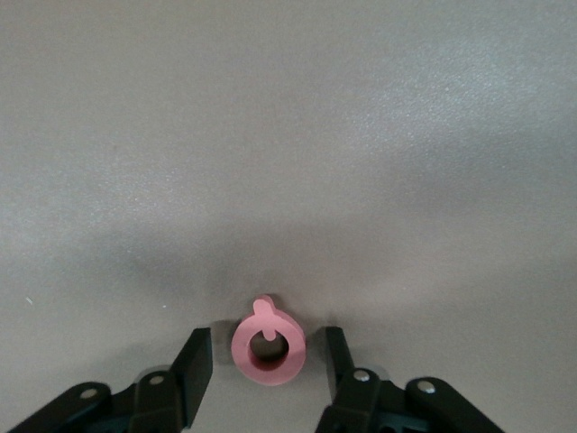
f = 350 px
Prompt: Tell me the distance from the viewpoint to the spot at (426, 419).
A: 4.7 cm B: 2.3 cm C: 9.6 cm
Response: C: 9.6 cm

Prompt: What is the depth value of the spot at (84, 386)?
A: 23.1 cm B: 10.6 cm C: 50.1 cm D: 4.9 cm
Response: B: 10.6 cm

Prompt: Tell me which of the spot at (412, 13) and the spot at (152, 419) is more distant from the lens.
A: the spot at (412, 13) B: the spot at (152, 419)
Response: A: the spot at (412, 13)

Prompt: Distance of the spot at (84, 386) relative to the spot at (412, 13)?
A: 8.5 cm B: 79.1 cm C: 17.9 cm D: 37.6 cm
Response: C: 17.9 cm

